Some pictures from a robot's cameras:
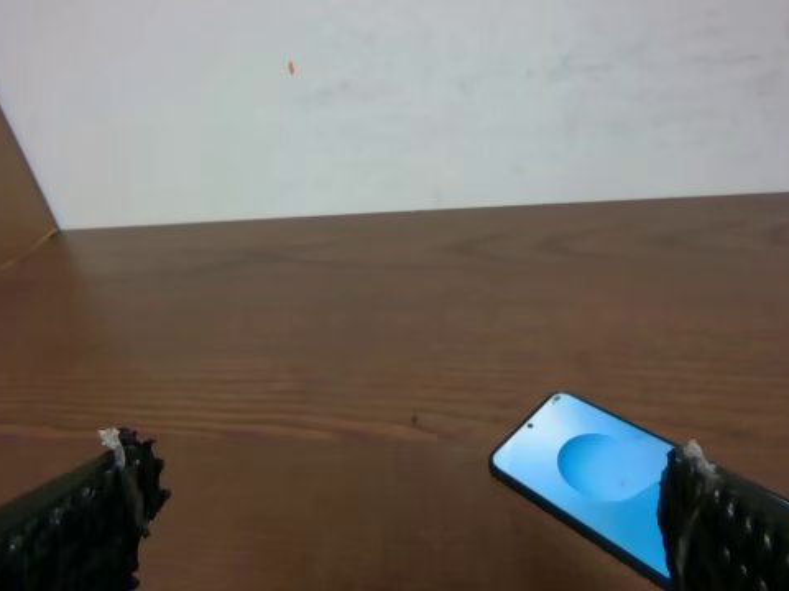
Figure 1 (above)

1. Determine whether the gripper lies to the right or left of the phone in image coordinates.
Left.
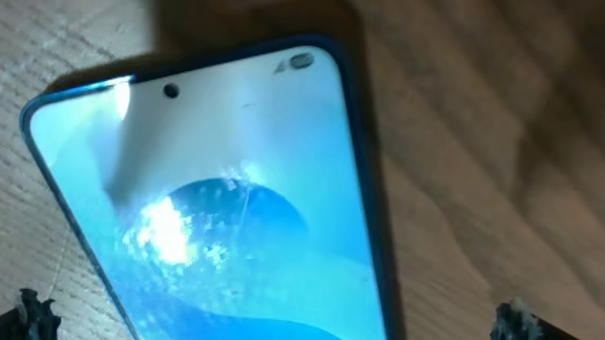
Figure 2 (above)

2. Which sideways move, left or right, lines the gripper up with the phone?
Left.
